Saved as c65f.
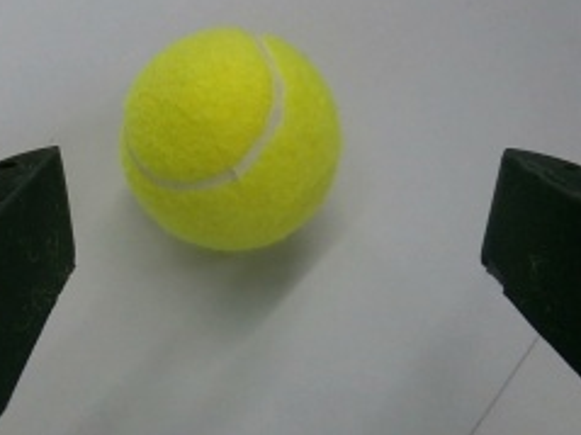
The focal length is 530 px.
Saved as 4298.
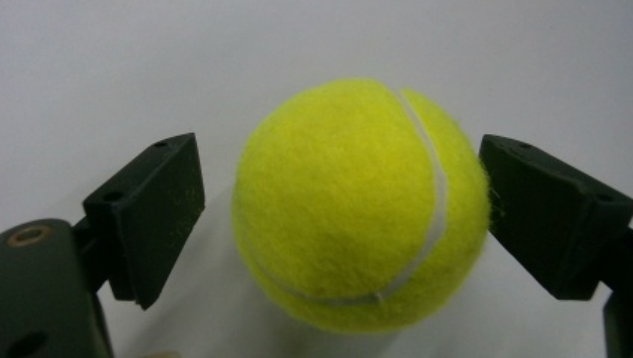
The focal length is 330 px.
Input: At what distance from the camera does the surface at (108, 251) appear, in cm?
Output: 6.6
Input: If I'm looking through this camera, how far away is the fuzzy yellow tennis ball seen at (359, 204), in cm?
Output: 5.9
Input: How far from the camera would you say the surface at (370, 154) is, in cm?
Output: 6.1
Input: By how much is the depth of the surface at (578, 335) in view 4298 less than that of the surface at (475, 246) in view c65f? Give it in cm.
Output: 8.1
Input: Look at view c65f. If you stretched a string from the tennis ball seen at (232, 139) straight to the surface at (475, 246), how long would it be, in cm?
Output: 11.2
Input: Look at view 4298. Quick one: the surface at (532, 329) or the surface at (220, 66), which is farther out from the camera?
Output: surface at (220, 66)
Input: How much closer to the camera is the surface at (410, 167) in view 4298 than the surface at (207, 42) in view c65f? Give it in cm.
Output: 7.8
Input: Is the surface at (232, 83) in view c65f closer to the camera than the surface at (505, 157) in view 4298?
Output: No
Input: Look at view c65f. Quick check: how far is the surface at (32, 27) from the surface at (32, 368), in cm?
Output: 14.5
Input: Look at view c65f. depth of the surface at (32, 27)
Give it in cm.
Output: 21.5
